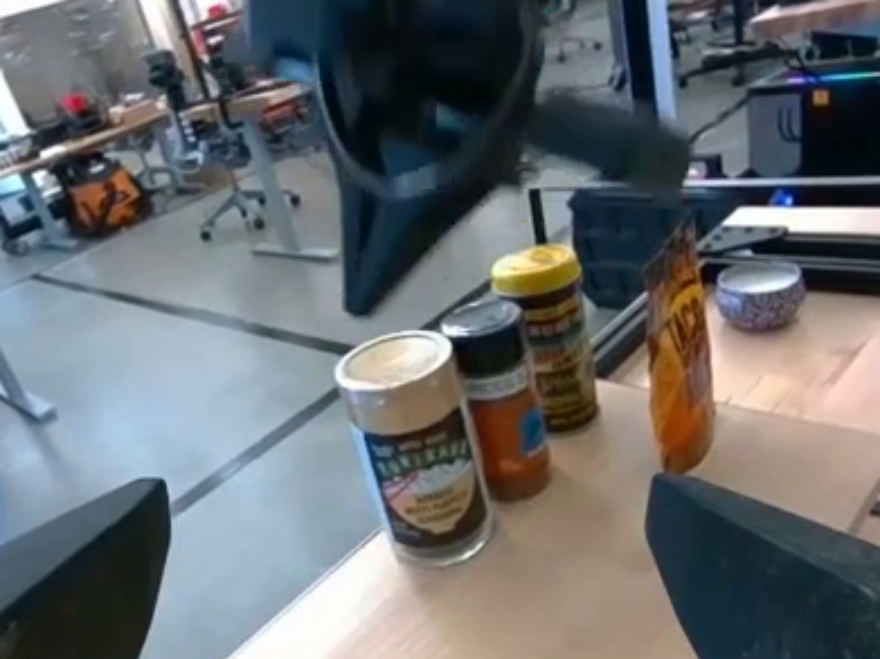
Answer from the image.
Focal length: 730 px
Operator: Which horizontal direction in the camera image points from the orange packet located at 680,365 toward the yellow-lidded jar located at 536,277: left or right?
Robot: Left
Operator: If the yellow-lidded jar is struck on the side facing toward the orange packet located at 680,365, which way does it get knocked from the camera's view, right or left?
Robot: Left
